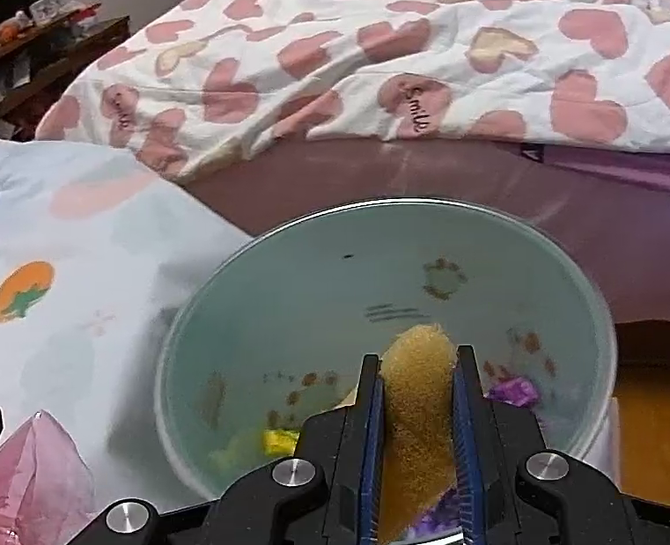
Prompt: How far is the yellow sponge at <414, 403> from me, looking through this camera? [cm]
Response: 10.9 centimetres from the camera.

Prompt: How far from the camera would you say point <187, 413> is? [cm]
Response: Roughly 26.2 centimetres from the viewpoint.

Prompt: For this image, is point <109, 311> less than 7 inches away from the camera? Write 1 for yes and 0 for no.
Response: 0

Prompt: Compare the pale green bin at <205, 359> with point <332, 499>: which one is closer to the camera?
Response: It's point <332, 499>.

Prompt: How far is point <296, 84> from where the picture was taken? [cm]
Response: I'd say 80.5 centimetres.

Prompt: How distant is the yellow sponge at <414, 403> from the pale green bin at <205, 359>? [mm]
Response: Around 211 millimetres.

